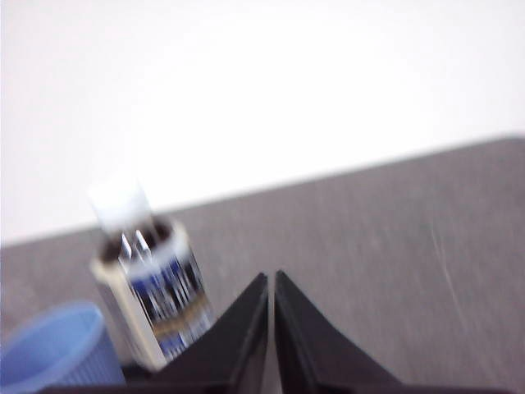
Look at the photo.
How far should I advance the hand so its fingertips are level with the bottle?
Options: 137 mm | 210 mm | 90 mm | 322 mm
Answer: 90 mm
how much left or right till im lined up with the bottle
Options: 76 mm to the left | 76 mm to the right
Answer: 76 mm to the left
